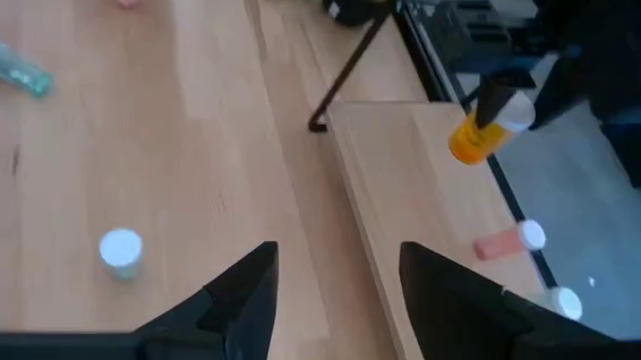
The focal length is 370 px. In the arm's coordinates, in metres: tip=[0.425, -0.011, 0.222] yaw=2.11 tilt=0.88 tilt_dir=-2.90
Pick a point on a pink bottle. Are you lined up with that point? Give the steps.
Pink bottle: at (522, 238)
Going straight down, the gripper lands at: (221, 343)
Gap right in the picture ~ 0.247 m
Gap up in the picture ~ 0.087 m
Picture right, in the arm's axes = (cos(yaw), sin(yaw)) = (cos(2.11), sin(2.11)) = (-0.513, 0.858)
Picture up, in the arm's axes = (-sin(yaw), cos(yaw)) = (-0.858, -0.513)
Move = gap right * picture right + gap up * picture up = 0.247 * (-0.513, 0.858) + 0.087 * (-0.858, -0.513) = (-0.201, 0.167) m
Target = tip + move = (0.425, -0.011) + (-0.201, 0.167) = (0.224, 0.156) m
Length of the move = sqrt((-0.201)**2 + 0.167**2) = 0.261 m
Lined up (within 0.02 m)? 0.261 >= 0.02, so no
